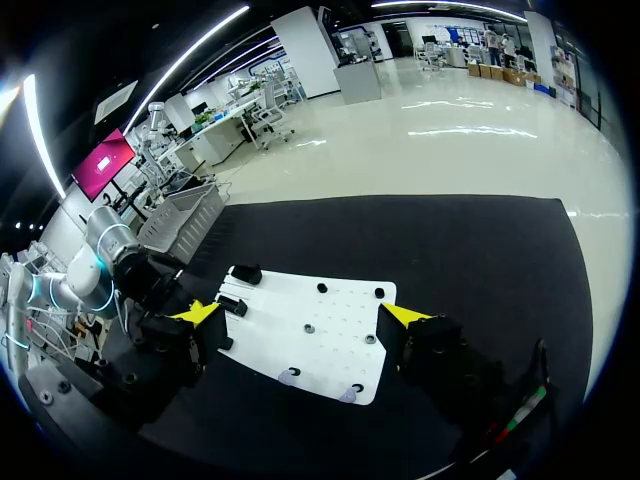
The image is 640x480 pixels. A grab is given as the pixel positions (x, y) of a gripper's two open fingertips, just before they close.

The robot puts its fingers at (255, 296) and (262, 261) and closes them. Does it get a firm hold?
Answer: Yes

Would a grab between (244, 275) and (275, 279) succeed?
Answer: No

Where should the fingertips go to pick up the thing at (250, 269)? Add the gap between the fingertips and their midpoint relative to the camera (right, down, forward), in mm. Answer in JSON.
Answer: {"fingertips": [[232, 279], [271, 274]], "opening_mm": 83, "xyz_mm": [-98, 74, 347]}

